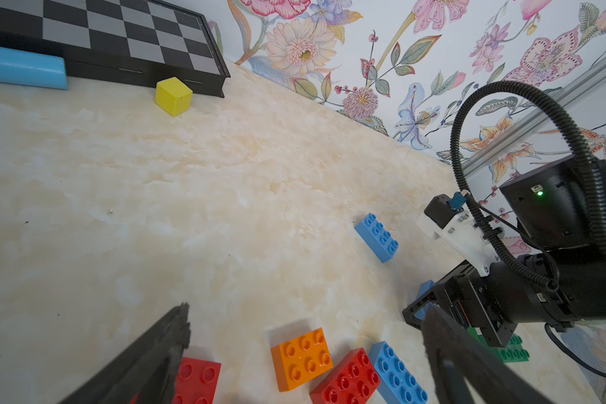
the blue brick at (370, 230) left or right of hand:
right
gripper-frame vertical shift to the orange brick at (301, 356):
down by 13 centimetres
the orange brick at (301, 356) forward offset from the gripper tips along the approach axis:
6 centimetres
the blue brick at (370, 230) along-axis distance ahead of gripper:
22 centimetres
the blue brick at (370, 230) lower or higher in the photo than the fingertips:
higher
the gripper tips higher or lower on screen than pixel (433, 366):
higher
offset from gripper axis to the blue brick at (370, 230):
right by 9 centimetres, then down by 13 centimetres
